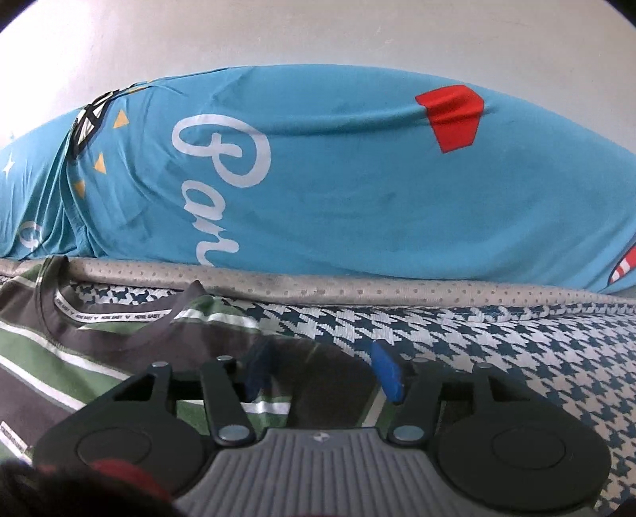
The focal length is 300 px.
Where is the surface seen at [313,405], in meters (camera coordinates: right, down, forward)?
(-0.004, 0.061, 0.130)

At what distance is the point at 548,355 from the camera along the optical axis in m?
0.158

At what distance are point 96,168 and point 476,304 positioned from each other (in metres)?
0.347

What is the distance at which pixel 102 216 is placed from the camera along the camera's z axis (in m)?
0.217

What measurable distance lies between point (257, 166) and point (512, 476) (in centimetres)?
21.3

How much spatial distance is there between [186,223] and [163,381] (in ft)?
0.551

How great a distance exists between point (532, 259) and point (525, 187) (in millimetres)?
60

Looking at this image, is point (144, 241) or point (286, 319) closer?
point (286, 319)

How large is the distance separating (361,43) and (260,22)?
10.6 cm

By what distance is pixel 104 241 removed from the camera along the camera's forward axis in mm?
223

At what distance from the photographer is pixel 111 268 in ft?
0.706

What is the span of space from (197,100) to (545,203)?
295 millimetres

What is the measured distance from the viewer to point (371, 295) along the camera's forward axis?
20.2 centimetres

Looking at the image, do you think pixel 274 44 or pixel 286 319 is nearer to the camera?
pixel 286 319

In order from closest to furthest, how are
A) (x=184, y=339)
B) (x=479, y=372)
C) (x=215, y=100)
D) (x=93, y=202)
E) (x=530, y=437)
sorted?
1. (x=530, y=437)
2. (x=479, y=372)
3. (x=184, y=339)
4. (x=215, y=100)
5. (x=93, y=202)

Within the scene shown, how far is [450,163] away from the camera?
0.622 feet

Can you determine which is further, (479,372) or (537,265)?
(537,265)

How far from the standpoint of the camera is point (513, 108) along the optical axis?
0.581ft

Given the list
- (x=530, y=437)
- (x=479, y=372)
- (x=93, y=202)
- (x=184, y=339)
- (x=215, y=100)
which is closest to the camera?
(x=530, y=437)

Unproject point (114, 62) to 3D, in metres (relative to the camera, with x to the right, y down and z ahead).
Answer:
(-0.256, -0.263, 0.227)

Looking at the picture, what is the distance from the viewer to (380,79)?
7.24 inches

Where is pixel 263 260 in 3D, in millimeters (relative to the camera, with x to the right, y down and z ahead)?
(-43, -10, 218)

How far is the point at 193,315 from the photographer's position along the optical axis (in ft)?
0.565
